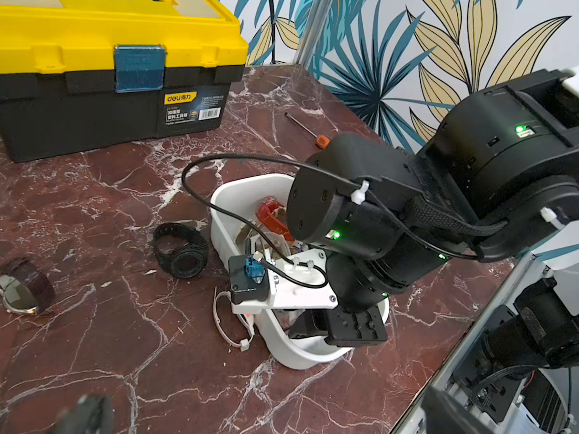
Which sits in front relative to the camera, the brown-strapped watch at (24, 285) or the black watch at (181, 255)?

the brown-strapped watch

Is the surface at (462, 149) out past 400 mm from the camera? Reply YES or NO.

NO

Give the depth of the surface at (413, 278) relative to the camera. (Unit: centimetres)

25.2 cm

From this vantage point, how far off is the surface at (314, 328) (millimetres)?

292 mm

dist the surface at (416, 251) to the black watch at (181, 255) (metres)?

0.256 m

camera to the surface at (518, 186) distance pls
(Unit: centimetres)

18.8 cm

